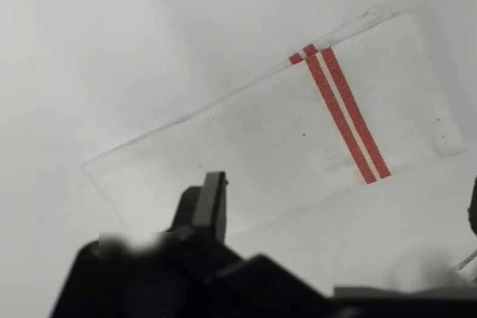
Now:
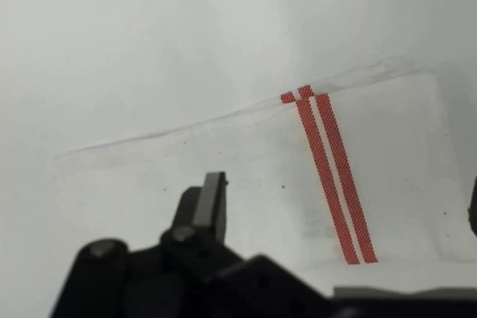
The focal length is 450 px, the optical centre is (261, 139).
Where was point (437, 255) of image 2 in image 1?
[436, 156]
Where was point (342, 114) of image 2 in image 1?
[344, 61]
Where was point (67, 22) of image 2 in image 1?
[75, 35]
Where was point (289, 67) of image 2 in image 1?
[293, 32]
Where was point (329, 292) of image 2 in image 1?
[356, 212]
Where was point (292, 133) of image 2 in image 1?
[305, 87]
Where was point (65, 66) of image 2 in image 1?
[79, 76]
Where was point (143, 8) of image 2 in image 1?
[151, 7]
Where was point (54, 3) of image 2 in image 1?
[58, 19]
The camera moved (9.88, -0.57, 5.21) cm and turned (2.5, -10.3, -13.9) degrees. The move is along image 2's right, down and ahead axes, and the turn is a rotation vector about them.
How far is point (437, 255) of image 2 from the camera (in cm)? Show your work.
Same point in image 1: (436, 156)
Lens distortion: small
Without the rotation = (436, 156) rotated by (-2.5, 10.3, 13.9) degrees = (525, 234)
Shift in x = 525 - 437 = 88 px
Pixels from centre = 525 - 261 = 264 px
Depth = (focal length * move right - pixels from centre * move ahead) / shift = (450 * 9.88 - 264 * 5.21) / 88 = (4446 - 1375.44) / 88 = 3070.56 / 88 = 34.9 cm
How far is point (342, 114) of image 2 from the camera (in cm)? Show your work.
Same point in image 1: (344, 61)
Lens distortion: small
Without the rotation = (344, 61) rotated by (-2.5, 10.3, 13.9) degrees = (445, 111)
Shift in x = 445 - 342 = 103 px
Pixels from centre = 445 - 261 = 184 px
Depth = (focal length * move right - pixels from centre * move ahead) / shift = (450 * 9.88 - 184 * 5.21) / 103 = (4446 - 958.64) / 103 = 3487.36 / 103 = 33.9 cm
